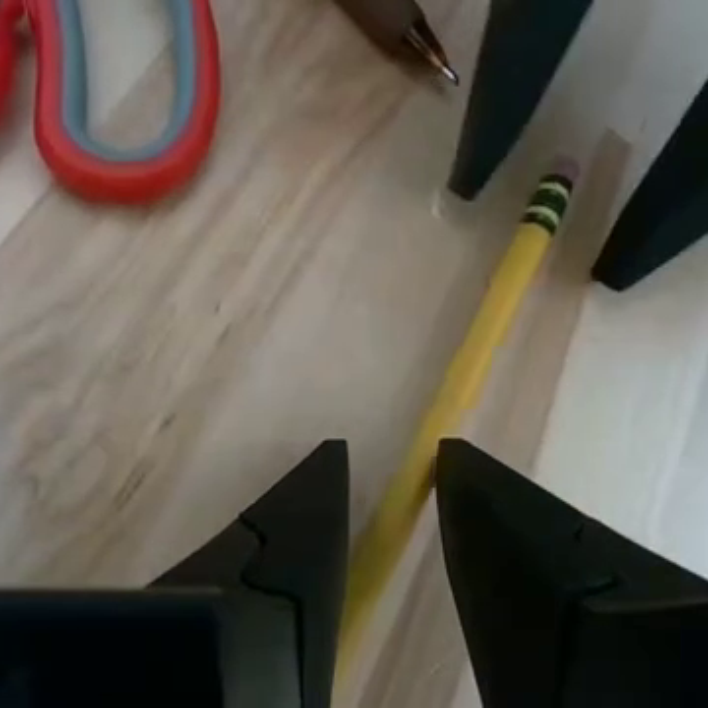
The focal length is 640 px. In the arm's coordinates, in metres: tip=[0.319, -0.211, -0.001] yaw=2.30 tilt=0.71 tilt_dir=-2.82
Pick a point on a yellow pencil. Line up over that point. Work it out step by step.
Yellow pencil: pixel (380, 547)
Spot straight below the gripper: (391, 473)
Error right in the image: about -0.003 m
Error up in the image: about -0.012 m
Image right, in the arm's axes = (cos(yaw), sin(yaw)) = (cos(2.30), sin(2.30)) = (-0.666, 0.746)
Image up, in the arm's axes = (-sin(yaw), cos(yaw)) = (-0.746, -0.666)
Move = error right * image right + error up * image up = -0.003 * (-0.666, 0.746) + (-0.012) * (-0.746, -0.666) = (0.011, 0.006) m
Target = tip + move = (0.319, -0.211) + (0.011, 0.006) = (0.330, -0.205) m
Length of the move = sqrt(0.011^2 + 0.006^2) = 0.013 m
Lined up to begin with (within 0.02 m)? 0.013 < 0.02, so yes
